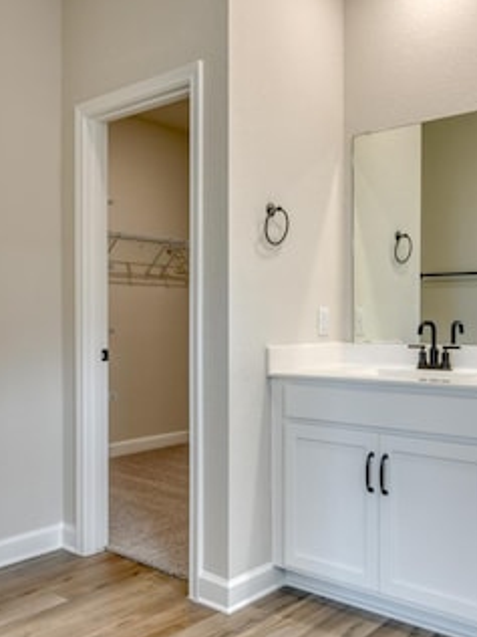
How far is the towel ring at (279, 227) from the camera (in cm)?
260.0
